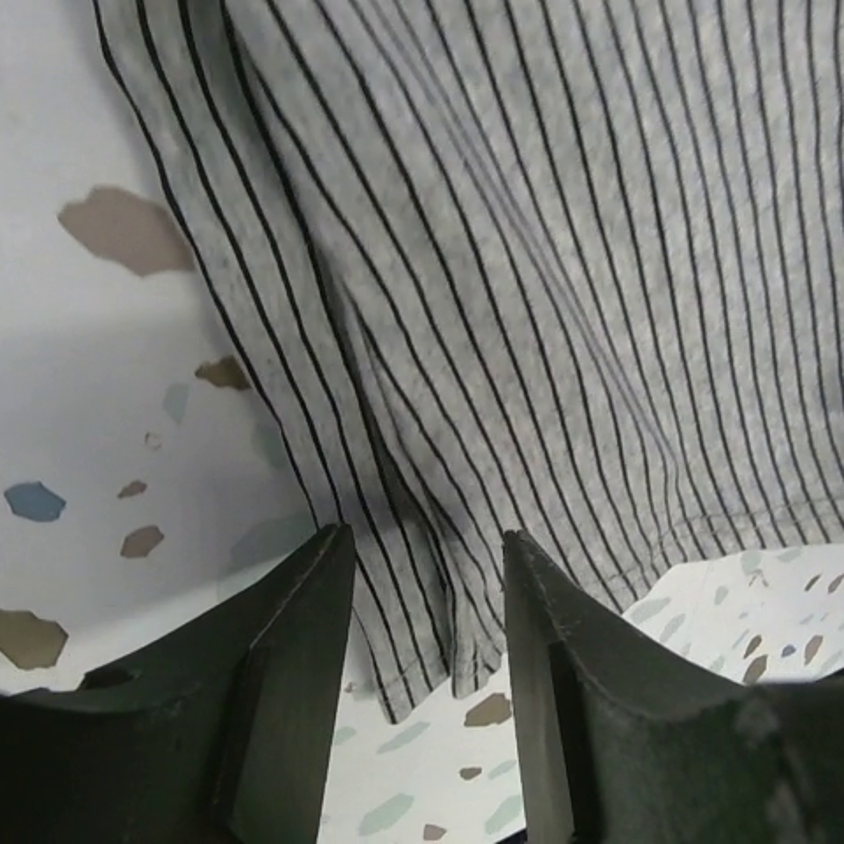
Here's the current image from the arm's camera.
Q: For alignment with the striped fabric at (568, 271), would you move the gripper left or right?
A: right
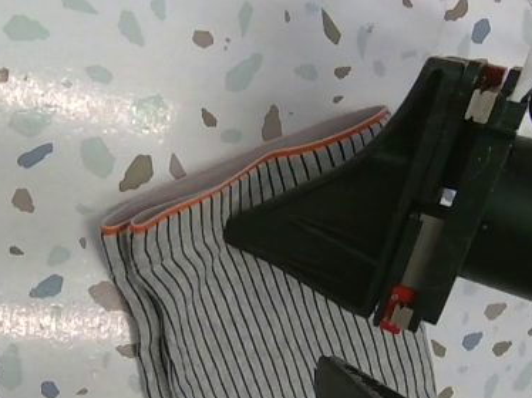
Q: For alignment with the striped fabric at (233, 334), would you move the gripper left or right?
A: right
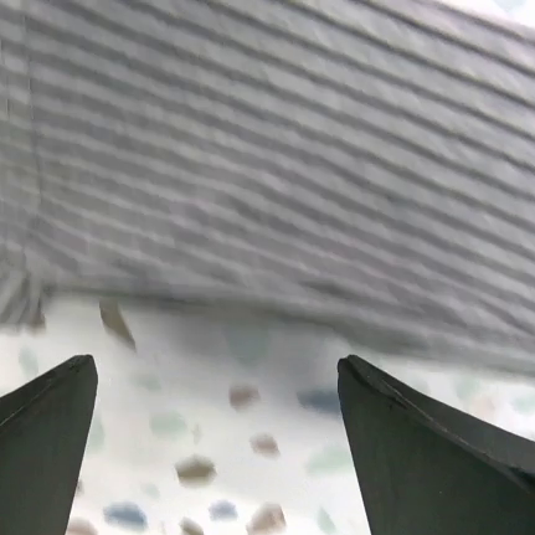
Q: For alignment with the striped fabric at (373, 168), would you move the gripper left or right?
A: right
